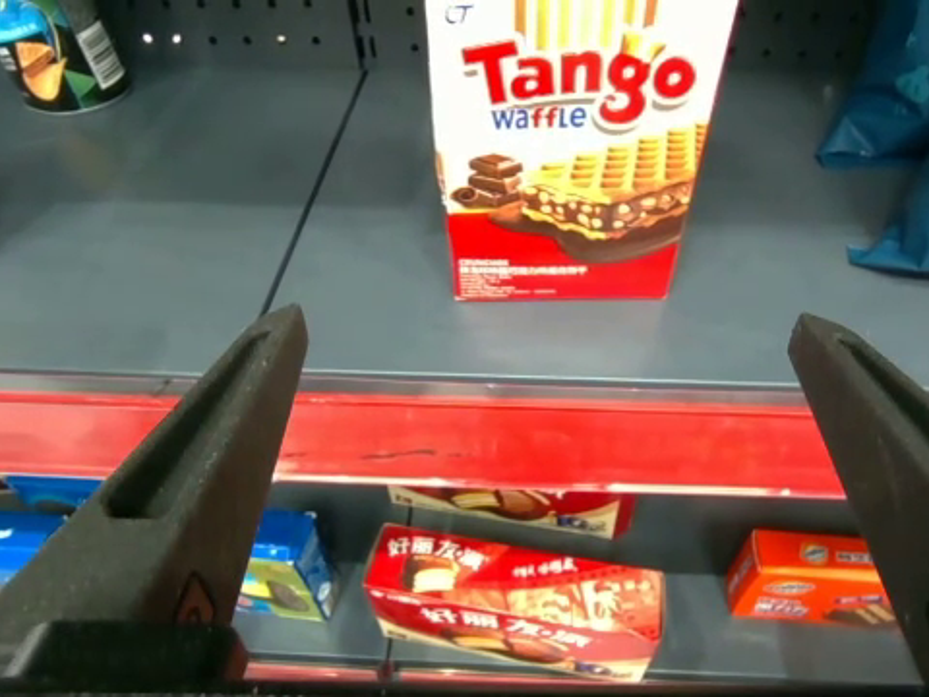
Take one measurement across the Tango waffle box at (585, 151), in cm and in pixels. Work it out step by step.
Physical size ~ 9.8 cm
Edges: (436, 151), (701, 151)
Size in pixels = 701 - 436 = 265 px
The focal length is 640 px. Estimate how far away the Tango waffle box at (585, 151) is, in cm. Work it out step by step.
Depth = focal length * physical size / size in pixels = 640 * 9.8 / 265 = 23.7 cm
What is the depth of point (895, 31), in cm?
33.1
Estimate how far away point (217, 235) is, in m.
0.32
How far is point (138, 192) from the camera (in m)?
0.34
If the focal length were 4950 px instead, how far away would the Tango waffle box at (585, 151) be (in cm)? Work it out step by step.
Depth = focal length * physical size / size in pixels = 4950 * 9.8 / 265 = 183.1 cm
